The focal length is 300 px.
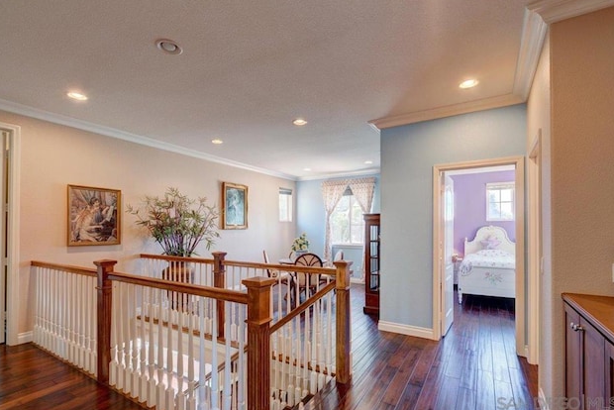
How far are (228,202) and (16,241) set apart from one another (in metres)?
3.26

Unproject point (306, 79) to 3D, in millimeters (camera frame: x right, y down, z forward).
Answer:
(-5, -1125, 2660)

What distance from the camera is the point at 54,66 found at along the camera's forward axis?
96.5 inches

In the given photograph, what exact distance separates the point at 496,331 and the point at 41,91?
5.73 m

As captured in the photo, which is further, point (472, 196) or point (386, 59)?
point (472, 196)

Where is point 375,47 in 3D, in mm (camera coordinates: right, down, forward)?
(496, -1142, 2141)

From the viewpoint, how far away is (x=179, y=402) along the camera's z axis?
2.09 meters

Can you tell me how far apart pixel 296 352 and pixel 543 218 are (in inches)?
89.2

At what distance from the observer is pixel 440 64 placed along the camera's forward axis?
2.39m

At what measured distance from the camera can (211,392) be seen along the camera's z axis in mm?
1922

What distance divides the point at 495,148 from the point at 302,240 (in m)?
4.97

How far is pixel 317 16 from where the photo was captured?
1830 millimetres

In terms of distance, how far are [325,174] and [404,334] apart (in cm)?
486

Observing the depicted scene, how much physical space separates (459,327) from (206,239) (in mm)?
4039

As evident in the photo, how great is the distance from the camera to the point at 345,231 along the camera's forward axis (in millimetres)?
7805

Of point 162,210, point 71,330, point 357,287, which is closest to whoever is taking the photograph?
point 71,330

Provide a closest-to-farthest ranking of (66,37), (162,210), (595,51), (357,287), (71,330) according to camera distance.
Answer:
1. (595,51)
2. (66,37)
3. (71,330)
4. (162,210)
5. (357,287)

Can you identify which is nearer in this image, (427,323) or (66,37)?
(66,37)

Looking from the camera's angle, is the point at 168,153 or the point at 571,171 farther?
the point at 168,153

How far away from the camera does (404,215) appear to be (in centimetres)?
366

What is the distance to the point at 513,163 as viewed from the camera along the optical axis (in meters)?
3.10

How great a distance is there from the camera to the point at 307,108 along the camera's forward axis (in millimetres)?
3336

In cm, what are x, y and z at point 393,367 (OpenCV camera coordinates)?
(82, 154, 282)
